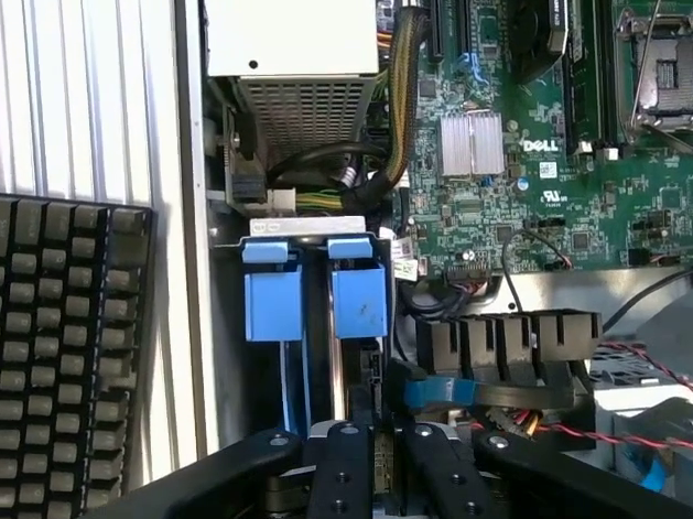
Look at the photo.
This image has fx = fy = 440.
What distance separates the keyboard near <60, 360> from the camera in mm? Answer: 283 mm.
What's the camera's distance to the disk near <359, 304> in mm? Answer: 170 mm.
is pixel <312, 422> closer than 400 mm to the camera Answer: Yep.
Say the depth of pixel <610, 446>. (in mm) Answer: 237 mm.
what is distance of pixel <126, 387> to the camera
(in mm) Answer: 293 mm.
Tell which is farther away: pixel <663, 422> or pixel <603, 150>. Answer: Pixel <603, 150>.
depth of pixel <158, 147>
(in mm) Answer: 322 mm.
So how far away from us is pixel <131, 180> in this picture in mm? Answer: 320 mm.
